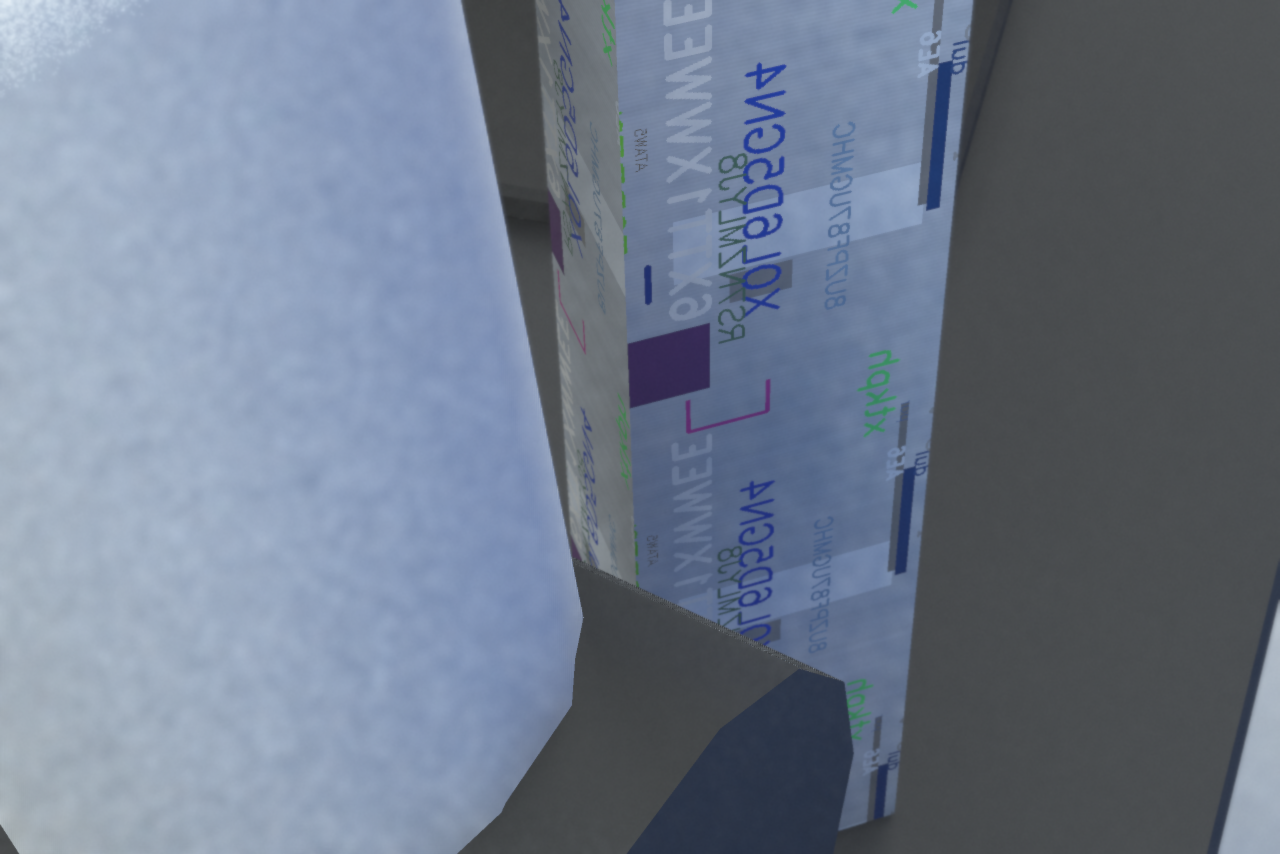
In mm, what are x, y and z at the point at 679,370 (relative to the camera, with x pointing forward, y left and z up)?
(315, -5, 8)

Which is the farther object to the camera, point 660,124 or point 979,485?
point 979,485

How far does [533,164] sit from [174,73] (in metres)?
0.387

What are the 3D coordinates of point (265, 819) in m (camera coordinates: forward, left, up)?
(0.214, 0.035, -0.037)

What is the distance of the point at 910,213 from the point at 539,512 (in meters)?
0.105

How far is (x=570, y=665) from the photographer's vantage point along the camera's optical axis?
0.800ft

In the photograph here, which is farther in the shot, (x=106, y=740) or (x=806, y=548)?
(x=806, y=548)

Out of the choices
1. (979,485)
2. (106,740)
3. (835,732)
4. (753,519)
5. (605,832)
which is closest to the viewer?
(106,740)

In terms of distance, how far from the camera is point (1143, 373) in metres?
0.493

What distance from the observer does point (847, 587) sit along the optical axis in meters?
0.361

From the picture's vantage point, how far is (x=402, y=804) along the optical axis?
0.726 ft

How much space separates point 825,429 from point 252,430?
0.556 ft

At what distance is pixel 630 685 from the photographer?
245 mm

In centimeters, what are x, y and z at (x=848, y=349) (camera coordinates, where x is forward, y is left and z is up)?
(32.3, -3.0, 1.1)

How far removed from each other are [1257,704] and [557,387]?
857 millimetres

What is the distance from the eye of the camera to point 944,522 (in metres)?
0.463

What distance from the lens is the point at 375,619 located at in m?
0.199

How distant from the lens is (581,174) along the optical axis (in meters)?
0.308

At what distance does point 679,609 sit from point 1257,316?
10.62 inches

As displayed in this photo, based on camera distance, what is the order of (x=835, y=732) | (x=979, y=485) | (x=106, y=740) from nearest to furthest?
(x=106, y=740) < (x=835, y=732) < (x=979, y=485)

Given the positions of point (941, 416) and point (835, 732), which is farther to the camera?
point (941, 416)

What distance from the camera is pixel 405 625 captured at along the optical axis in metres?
0.203
